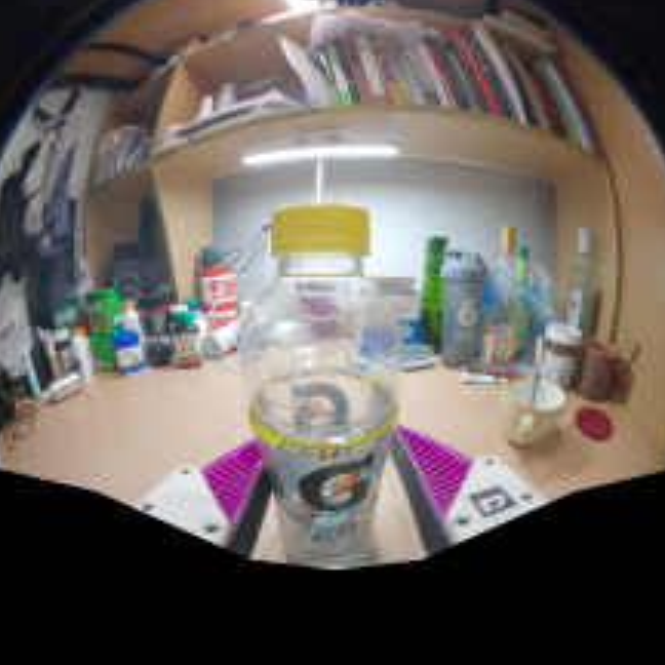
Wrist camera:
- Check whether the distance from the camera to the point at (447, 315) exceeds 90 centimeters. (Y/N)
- N.
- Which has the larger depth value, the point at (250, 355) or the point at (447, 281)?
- The point at (447, 281).
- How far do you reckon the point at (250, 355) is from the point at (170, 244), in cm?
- 62.2 centimeters.
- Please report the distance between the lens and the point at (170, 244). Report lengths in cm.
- 54.6 centimeters.
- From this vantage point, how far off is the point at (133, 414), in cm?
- 31.2 centimeters.
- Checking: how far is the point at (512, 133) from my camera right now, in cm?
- 28.5 centimeters.
